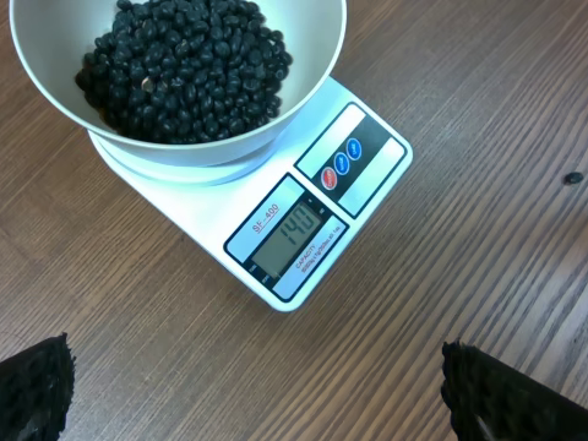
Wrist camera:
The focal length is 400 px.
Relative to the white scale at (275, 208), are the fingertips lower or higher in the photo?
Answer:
Lower
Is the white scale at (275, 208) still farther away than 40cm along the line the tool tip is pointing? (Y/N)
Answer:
N
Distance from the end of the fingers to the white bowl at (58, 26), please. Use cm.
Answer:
Roughly 22.3cm
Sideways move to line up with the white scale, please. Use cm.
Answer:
0.6cm to the right
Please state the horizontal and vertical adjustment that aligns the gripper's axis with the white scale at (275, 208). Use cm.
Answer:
0.6cm to the right and 3.6cm down
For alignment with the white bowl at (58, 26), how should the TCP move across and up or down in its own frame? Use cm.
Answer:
11.6cm to the left and 7.3cm up
